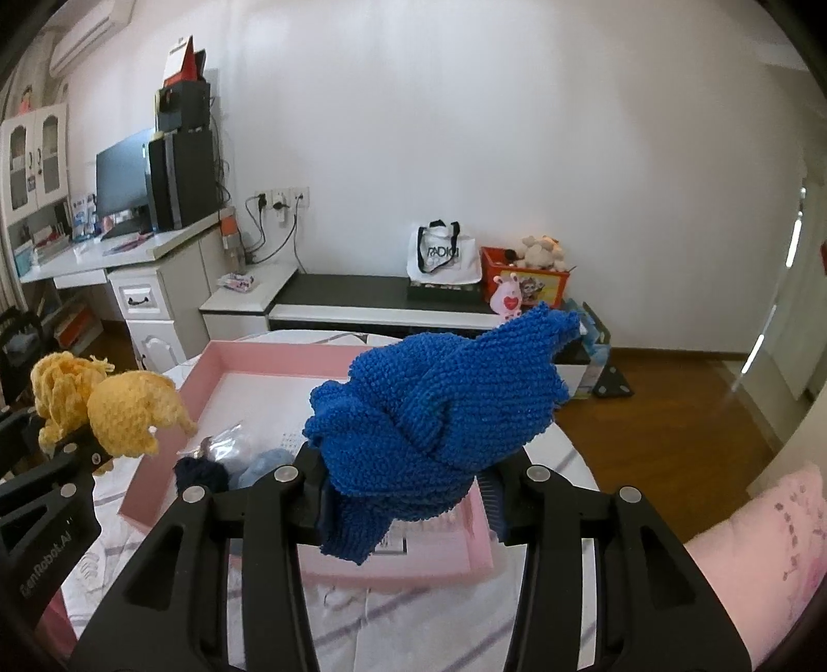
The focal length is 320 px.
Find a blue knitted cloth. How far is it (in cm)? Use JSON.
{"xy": [444, 408], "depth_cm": 7.2}
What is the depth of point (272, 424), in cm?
29.8
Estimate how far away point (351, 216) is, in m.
1.279
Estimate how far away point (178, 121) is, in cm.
78.9
